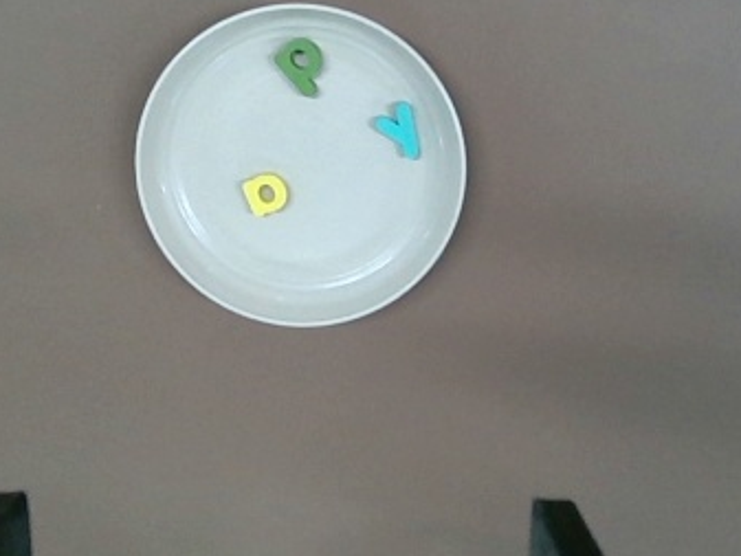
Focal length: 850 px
**Determine whether the plate at x=302, y=203 is narrower than 4 inches. Write 1 for yes and 0 for no.**
0

**How far back from the lens is the plate at x=302, y=203, in inches?**
21.2 inches

